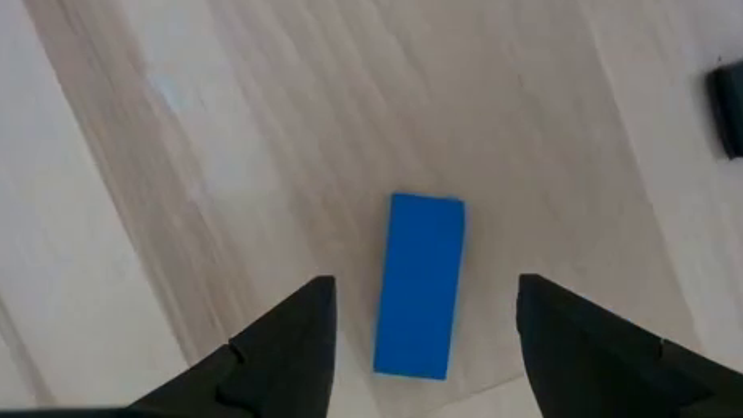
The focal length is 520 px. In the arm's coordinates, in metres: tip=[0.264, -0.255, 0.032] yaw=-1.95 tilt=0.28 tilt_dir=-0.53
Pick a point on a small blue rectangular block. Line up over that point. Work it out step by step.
Small blue rectangular block: pixel (420, 288)
Going straight down, the gripper lands at: (407, 264)
Offset right in the picture ≈ 0.004 m
Offset up in the picture ≈ -0.007 m
Picture right, in the arm's axes = (cos(yaw), sin(yaw)) = (cos(-1.95), sin(-1.95)) = (-0.370, -0.929)
Picture up, in the arm's axes = (-sin(yaw), cos(yaw)) = (0.929, -0.370)
Move = offset right · picture right + offset up · picture up = 0.004 · (-0.370, -0.929) + (-0.007) · (0.929, -0.370) = (-0.008, -0.001) m
New position = tip + move = (0.264, -0.255) + (-0.008, -0.001) = (0.256, -0.256) m
Length of the move = √((-0.008)² + (-0.001)²) = 0.008 m
Lined up before the move (within 0.02 m)? 0.008 < 0.02, so yes
